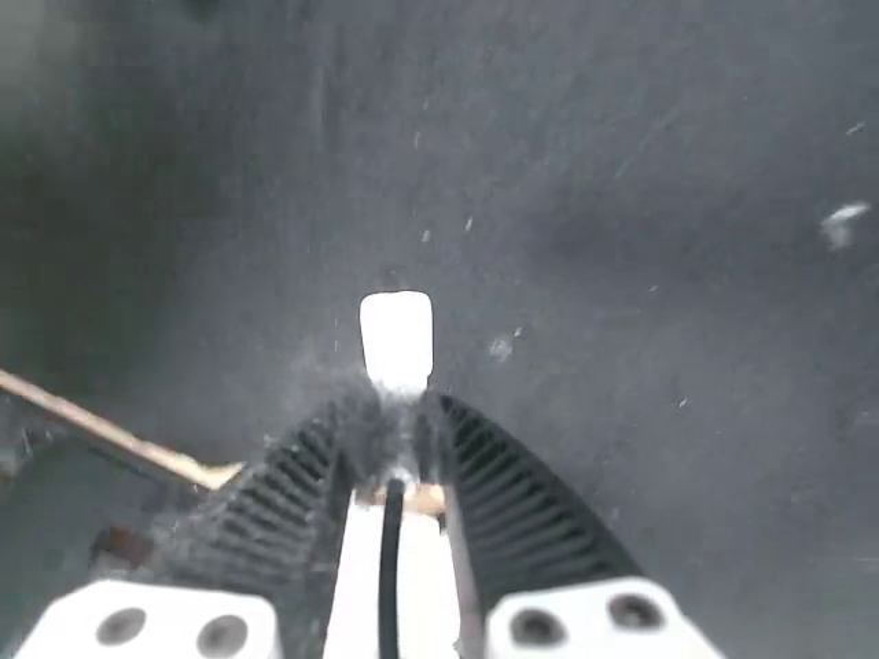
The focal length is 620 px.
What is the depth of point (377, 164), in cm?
18.6
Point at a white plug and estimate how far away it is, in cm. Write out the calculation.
Pixel: (396, 337)
Edges: (396, 293), (396, 396)
Size in pixels = 396 - 293 = 103 px
Physical size ≈ 2.1 cm
Distance from the camera = focal length × physical size / size in pixels = 620 × 2.1 / 103 = 12.6 cm
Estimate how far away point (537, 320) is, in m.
0.209
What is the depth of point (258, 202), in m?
0.194
